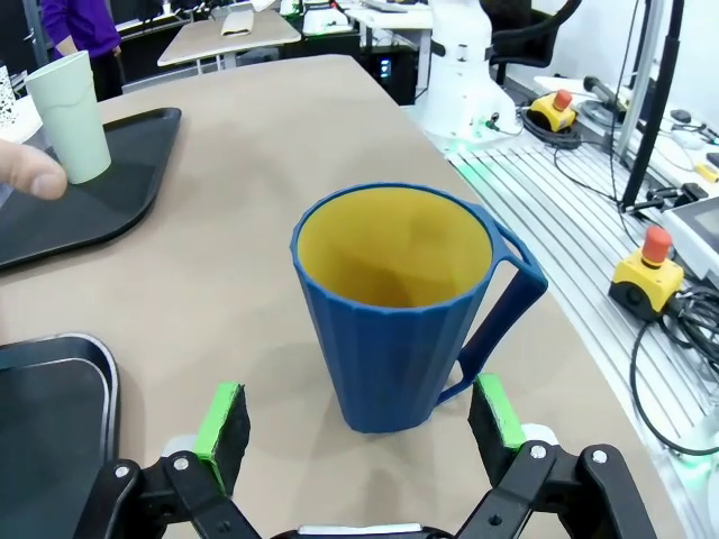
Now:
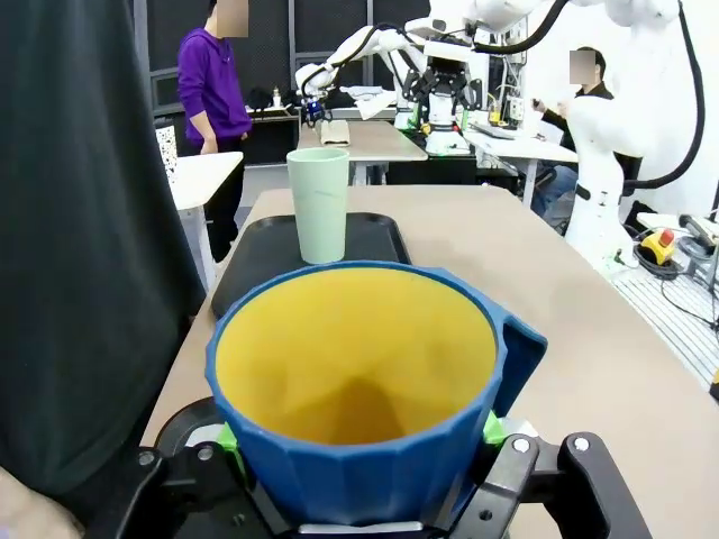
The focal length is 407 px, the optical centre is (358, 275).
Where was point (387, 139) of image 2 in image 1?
[263, 27]
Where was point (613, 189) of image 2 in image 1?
[476, 41]
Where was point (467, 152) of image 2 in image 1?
[349, 28]
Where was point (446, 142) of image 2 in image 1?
[324, 20]
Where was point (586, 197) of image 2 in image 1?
[442, 52]
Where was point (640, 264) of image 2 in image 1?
[528, 131]
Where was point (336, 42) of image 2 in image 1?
out of view
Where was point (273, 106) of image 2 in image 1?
[163, 13]
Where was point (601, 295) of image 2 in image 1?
[417, 168]
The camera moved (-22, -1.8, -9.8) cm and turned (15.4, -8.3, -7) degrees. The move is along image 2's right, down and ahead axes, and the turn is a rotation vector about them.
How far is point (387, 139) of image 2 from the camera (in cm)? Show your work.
Same point in image 1: (263, 27)
Lens distortion: too large to triangulate
Depth by eye ~ 204.8 cm
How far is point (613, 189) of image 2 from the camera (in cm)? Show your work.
Same point in image 1: (476, 41)
Lens distortion: too large to triangulate
Depth by eye ~ 76.4 cm
